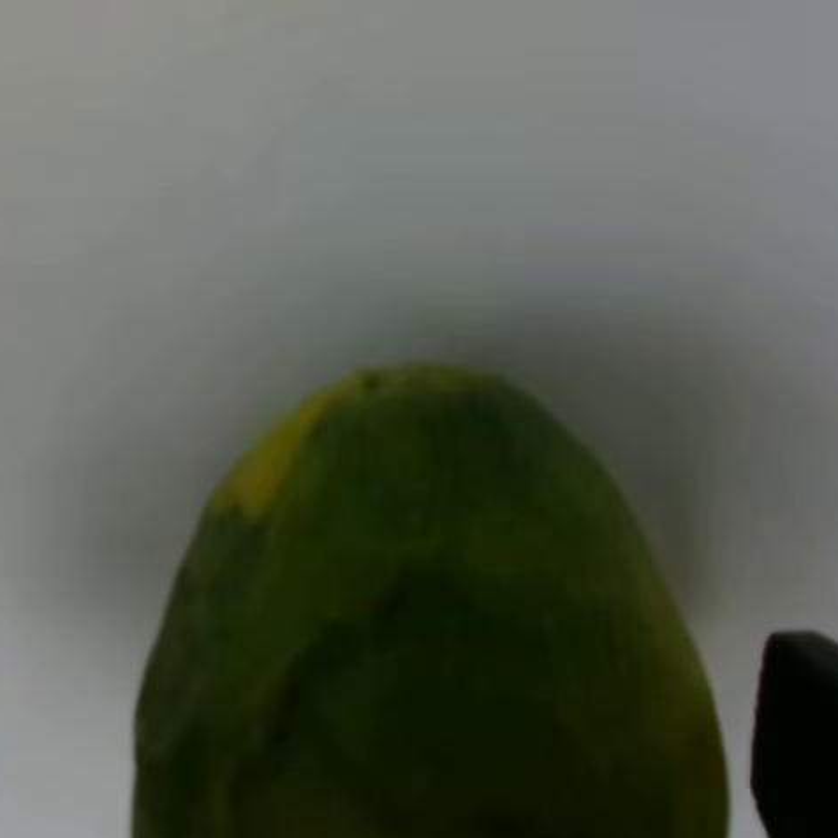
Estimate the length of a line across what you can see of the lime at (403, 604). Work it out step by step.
Actual size ≈ 5.9 cm
Edge pixels: (169, 604), (675, 604)
Apparent size = 675 - 169 = 506 px
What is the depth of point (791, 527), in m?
0.151
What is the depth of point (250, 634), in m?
0.108
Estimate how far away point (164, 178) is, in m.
0.144
